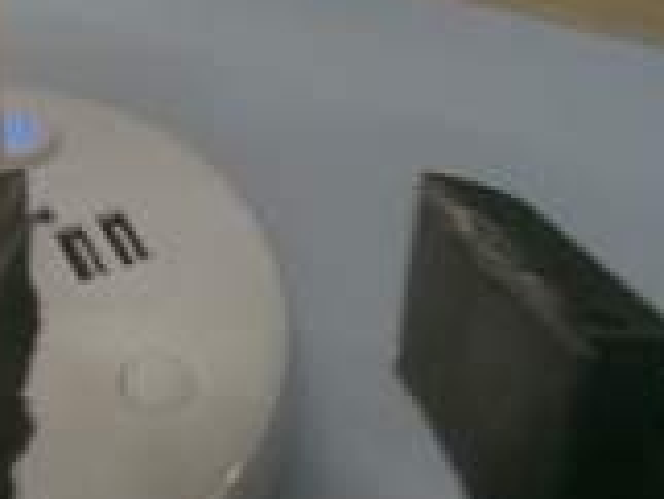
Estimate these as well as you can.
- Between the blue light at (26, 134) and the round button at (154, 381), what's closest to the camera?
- the round button
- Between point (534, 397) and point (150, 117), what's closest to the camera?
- point (534, 397)
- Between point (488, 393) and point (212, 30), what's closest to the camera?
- point (488, 393)
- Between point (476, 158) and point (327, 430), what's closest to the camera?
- point (327, 430)
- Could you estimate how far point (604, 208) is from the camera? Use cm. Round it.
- 24 centimeters
